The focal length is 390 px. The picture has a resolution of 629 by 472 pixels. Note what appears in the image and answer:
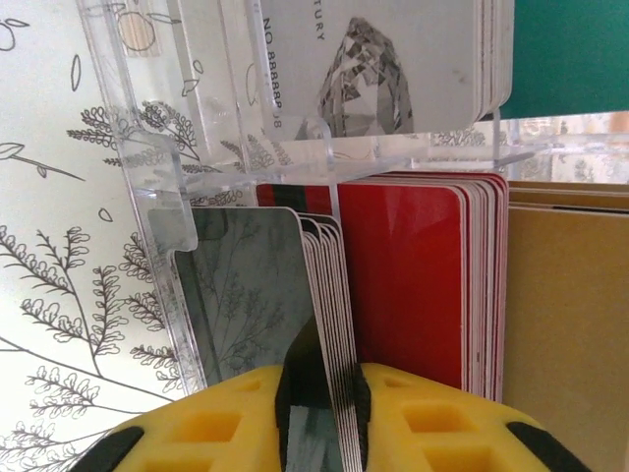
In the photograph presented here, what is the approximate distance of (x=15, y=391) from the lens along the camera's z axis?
0.099m

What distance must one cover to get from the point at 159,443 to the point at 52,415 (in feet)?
0.226

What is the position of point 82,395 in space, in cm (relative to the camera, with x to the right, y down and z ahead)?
(-6.7, 4.6, 10.8)

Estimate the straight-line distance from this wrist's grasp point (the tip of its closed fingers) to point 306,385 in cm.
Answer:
0.4

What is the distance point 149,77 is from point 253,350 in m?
0.079

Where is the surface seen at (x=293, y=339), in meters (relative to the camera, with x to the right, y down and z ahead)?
(-0.006, 0.024, 0.090)

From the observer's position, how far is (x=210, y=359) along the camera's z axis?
117 millimetres

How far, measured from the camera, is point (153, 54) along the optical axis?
0.103 m

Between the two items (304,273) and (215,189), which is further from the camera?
(215,189)

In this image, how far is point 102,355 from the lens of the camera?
0.359ft

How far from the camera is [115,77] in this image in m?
0.099

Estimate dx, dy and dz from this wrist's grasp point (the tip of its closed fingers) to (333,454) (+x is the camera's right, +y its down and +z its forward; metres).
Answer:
(0.003, 0.019, 0.002)

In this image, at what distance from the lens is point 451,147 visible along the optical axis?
184mm

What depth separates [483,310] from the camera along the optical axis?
3.21 inches

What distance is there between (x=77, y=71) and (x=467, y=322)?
0.108m

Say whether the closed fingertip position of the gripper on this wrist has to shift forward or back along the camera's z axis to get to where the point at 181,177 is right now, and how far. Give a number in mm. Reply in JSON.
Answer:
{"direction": "forward", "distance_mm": 19}

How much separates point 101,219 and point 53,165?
0.017 metres

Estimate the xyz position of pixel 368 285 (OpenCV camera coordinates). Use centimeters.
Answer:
(1.2, 1.1, 8.8)

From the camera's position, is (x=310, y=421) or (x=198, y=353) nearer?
(x=310, y=421)

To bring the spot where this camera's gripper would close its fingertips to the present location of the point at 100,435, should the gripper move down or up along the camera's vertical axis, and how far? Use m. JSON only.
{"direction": "down", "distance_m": 0.024}

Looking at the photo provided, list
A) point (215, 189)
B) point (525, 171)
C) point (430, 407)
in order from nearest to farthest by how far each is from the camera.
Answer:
point (430, 407) < point (215, 189) < point (525, 171)

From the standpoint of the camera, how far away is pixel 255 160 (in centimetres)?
12.6

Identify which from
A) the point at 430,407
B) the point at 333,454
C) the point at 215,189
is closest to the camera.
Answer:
the point at 430,407

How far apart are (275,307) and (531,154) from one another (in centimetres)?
19.7

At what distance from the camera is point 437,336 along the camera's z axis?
3.16 inches

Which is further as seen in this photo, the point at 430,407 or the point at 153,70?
the point at 153,70

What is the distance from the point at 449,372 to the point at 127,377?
3.65 inches
